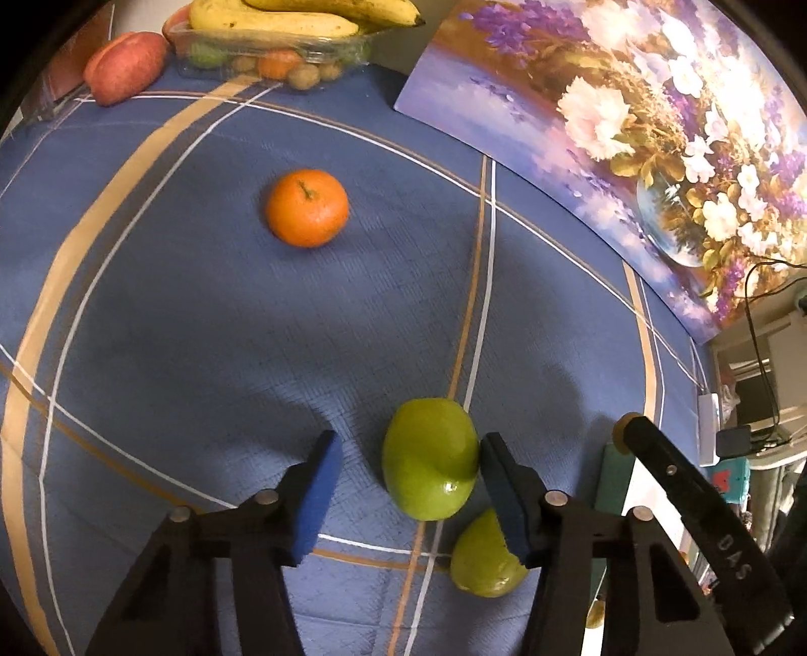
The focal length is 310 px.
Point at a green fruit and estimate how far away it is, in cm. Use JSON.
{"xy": [429, 456], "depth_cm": 10.5}
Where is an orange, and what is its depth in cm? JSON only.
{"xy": [306, 206], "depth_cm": 11.6}
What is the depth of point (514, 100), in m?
0.18
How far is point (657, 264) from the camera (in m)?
0.27
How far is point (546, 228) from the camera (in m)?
0.22
